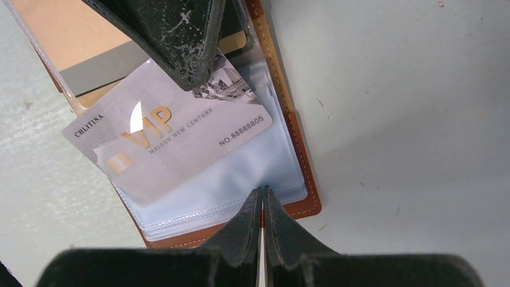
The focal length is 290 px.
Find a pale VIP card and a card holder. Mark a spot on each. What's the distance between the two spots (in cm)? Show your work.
Pale VIP card: pixel (155, 132), depth ≈ 13.6 cm
Card holder: pixel (259, 53), depth ≈ 12.8 cm
Offset in the image plane ≈ 6.0 cm
Depth offset = 13.6 - 12.8 = 0.8 cm
Straight-line distance = √(offset in the image plane² + depth offset²) = √(6.0² + 0.8²) = 6.1 cm
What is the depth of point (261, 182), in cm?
14.8
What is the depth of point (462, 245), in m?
0.16
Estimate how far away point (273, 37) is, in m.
0.13
